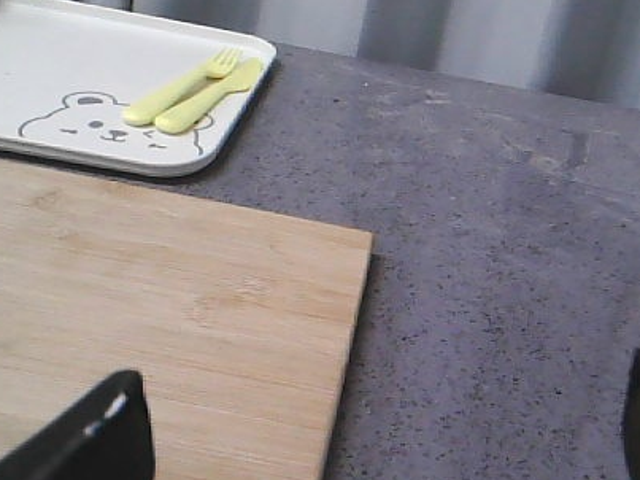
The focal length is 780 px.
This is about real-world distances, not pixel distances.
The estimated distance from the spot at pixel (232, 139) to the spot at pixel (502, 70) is 32.3 cm.
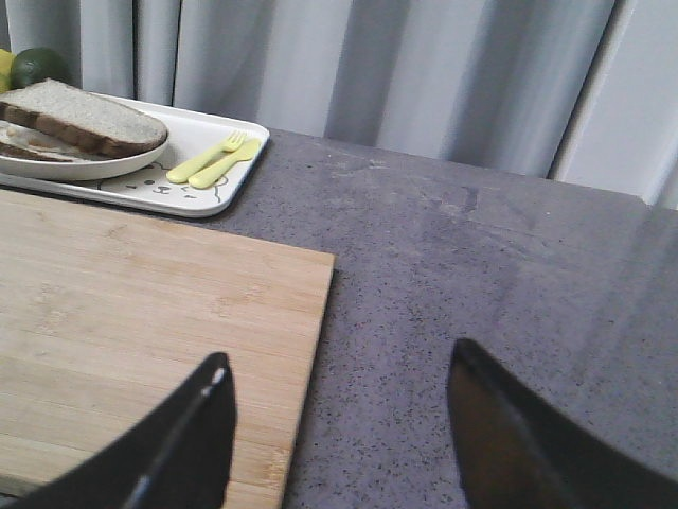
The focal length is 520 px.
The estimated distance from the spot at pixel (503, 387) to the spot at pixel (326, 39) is 69.2 cm.
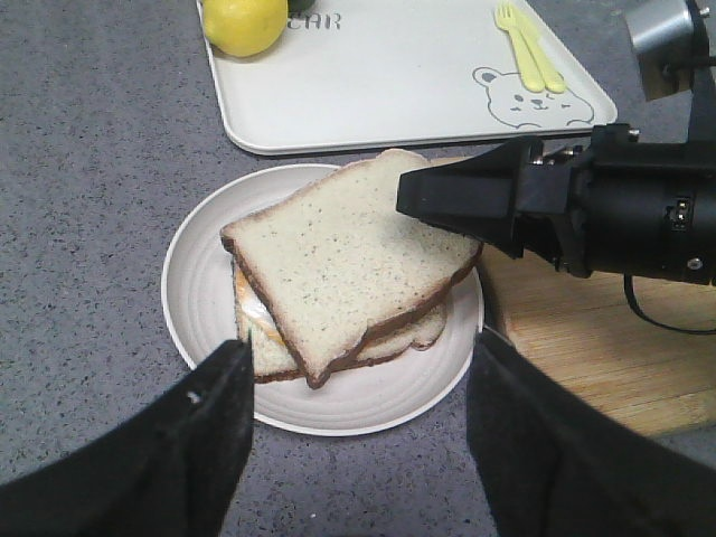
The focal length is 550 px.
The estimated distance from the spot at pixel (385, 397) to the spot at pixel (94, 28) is 41.7 cm.
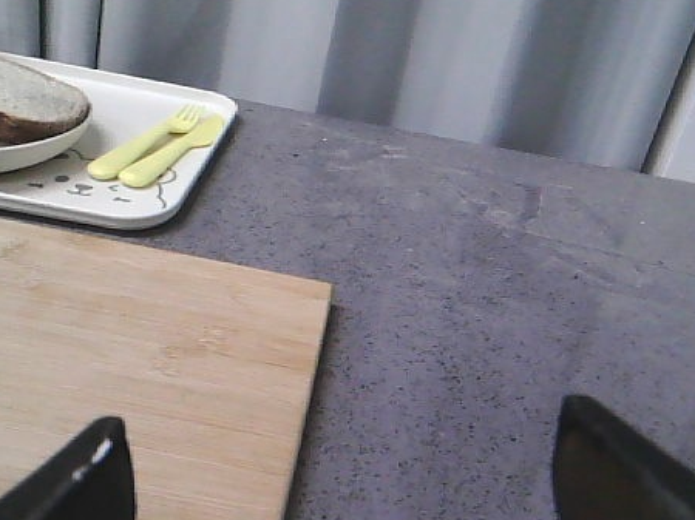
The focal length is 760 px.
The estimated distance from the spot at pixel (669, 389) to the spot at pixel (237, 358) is 24.7 cm.
